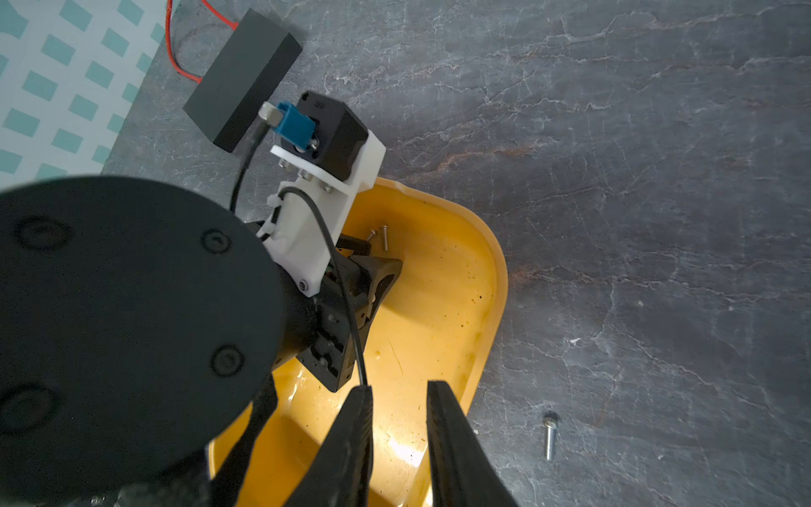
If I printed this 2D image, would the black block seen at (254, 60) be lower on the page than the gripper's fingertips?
No.
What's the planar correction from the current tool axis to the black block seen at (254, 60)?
The in-plane displacement from the gripper axis to the black block seen at (254, 60) amounts to 7.3 inches left and 4.8 inches up.
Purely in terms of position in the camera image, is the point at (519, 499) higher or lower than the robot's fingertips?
The point at (519, 499) is lower in the camera image.
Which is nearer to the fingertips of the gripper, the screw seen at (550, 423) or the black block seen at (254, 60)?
The fingertips lie closer to one of the screw seen at (550, 423) and the black block seen at (254, 60): the screw.
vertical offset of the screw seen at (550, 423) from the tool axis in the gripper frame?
For the arm to point straight at the screw seen at (550, 423), its up/down shift in the gripper's frame is 3.9 inches down.
